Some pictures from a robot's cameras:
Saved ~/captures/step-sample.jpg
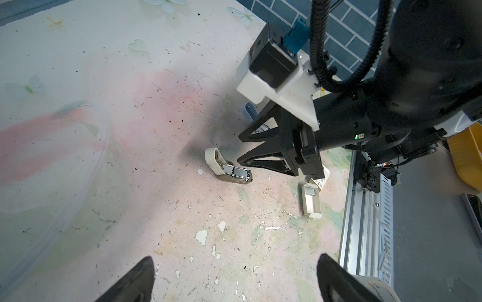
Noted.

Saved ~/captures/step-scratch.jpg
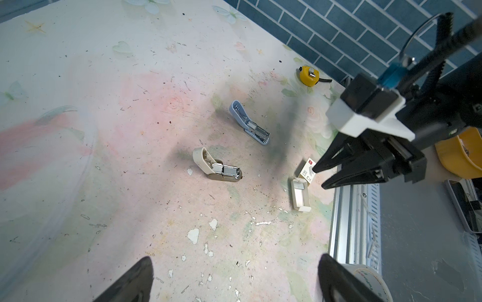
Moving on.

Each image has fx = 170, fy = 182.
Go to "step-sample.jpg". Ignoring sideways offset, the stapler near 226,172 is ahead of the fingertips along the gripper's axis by 187 millimetres.
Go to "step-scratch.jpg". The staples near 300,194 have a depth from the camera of 357 millimetres.
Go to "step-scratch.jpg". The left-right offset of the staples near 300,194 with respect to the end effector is 142 millimetres right.
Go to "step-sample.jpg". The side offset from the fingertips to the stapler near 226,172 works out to 10 millimetres left.
